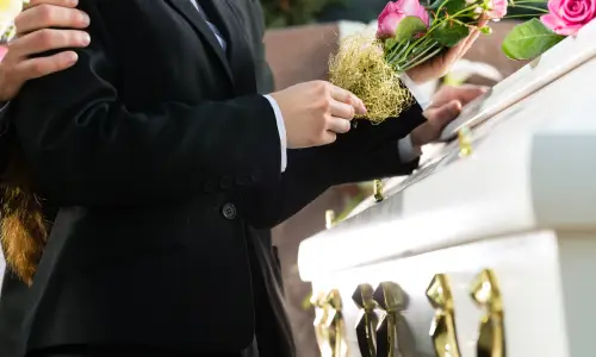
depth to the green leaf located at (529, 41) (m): 1.5
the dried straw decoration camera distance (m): 1.7
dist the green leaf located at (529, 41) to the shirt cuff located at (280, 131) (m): 0.3
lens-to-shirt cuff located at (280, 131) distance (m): 1.6
